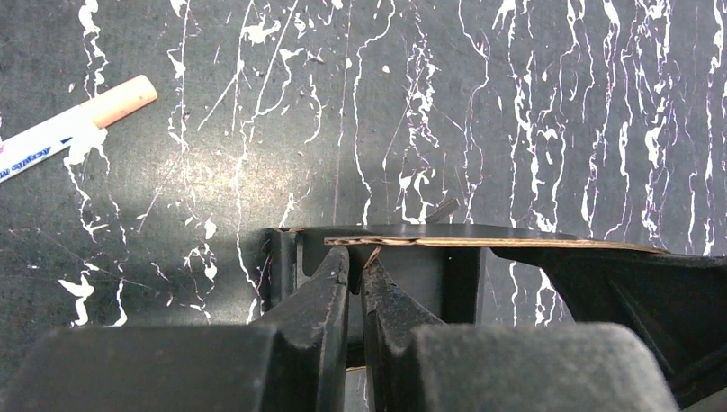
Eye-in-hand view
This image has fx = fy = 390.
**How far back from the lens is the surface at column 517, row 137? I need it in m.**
about 0.309 m

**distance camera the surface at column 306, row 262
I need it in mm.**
about 217 mm

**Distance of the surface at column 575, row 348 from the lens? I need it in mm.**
about 32 mm

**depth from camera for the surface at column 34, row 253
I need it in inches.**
about 6.6 in

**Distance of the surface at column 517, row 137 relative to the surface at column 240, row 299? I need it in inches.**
about 9.4 in

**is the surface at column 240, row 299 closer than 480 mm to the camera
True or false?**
true

